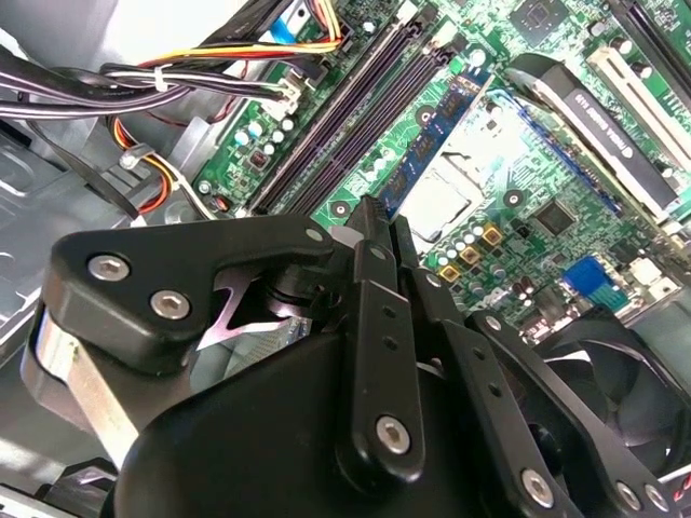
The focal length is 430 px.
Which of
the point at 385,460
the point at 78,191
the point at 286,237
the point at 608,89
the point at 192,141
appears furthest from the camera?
the point at 192,141

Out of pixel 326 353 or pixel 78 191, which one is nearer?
pixel 326 353

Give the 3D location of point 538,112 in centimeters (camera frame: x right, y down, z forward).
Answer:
(8.6, -6.4, 18.9)

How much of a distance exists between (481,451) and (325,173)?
200 mm

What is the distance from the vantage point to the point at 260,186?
25.4 cm

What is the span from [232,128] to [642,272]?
256 millimetres

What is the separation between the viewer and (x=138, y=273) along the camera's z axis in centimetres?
7.8

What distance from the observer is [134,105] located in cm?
18.8

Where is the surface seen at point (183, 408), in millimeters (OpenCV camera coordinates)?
(-24, 23, 64)

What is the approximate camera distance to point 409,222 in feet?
0.869

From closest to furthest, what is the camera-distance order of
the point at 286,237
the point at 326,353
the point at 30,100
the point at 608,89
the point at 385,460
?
the point at 385,460, the point at 326,353, the point at 286,237, the point at 30,100, the point at 608,89

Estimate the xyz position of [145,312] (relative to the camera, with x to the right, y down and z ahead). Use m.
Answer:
(-0.033, 0.010, 0.071)

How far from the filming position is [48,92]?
0.161 meters

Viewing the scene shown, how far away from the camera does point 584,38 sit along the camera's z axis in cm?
21.5

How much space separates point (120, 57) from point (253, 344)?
19.8 cm

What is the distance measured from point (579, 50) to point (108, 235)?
9.36 inches

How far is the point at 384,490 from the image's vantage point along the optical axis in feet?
0.203

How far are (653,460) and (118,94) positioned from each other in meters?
0.273

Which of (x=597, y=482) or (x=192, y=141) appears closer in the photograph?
(x=597, y=482)

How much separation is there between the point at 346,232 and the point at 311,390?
0.072 m

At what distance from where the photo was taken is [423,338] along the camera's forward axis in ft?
0.349

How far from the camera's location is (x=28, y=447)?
0.205 meters

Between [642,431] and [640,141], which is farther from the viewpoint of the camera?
[640,141]
